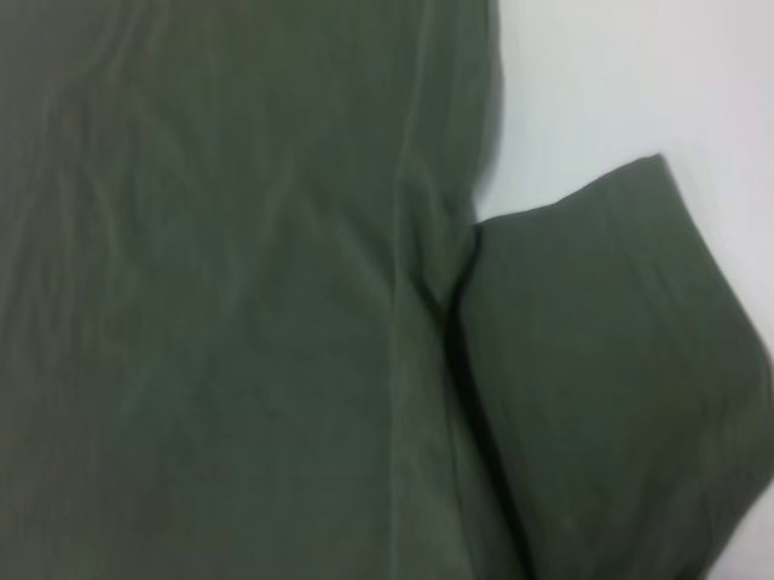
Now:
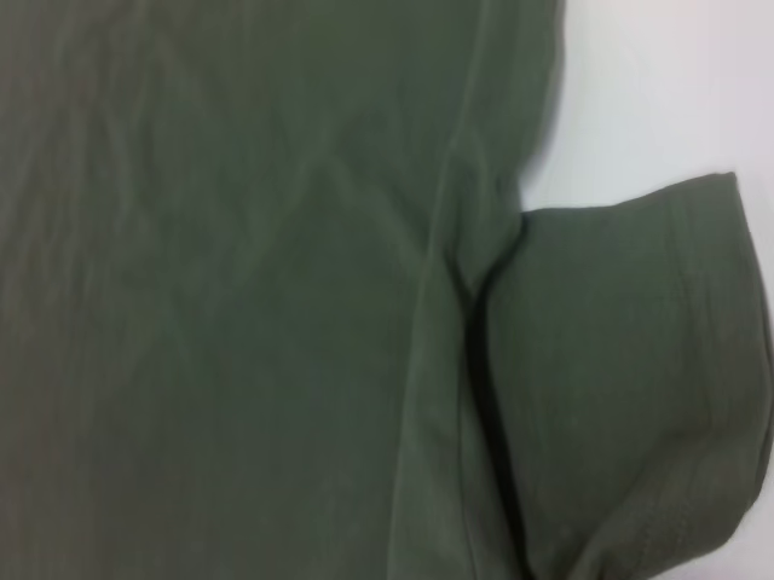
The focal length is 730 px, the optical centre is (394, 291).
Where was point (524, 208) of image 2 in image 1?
[477, 219]
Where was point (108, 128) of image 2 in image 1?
[93, 193]
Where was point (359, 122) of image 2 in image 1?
[320, 158]
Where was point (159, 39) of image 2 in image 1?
[129, 102]
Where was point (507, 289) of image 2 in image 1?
[470, 300]
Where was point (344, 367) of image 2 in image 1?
[331, 394]
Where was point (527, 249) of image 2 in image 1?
[485, 259]
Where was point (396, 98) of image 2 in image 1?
[350, 130]
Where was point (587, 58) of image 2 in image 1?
[521, 69]
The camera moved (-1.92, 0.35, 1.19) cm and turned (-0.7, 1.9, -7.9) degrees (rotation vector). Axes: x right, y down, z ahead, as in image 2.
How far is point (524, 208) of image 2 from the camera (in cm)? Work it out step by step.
Same point in image 1: (477, 219)
Lens distortion: small
Corrected for the turn = (477, 219) rotated by (0.7, -1.9, 7.9) degrees = (462, 221)
Shift in x = 462 - 524 = -62 px
Pixels from centre = 462 - 394 = 68 px
Depth = (focal length * move right - pixels from centre * move ahead) / shift = (730 * (-1.92) - 68 * 1.19) / (-62) = (-1401.6 - 80.92) / (-62) = -1482.52 / (-62) = 23.9 cm
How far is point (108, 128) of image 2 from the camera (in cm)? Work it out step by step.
Same point in image 1: (93, 193)
Lens distortion: small
Corrected for the turn = (93, 193) rotated by (0.7, -1.9, 7.9) degrees = (81, 140)
Shift in x = 81 - 108 = -27 px
Pixels from centre = 81 - 394 = -313 px
Depth = (focal length * move right - pixels from centre * move ahead) / shift = (730 * (-1.92) - (-313) * 1.19) / (-27) = (-1401.6 - (-372.47)) / (-27) = -1029.13 / (-27) = 38.1 cm
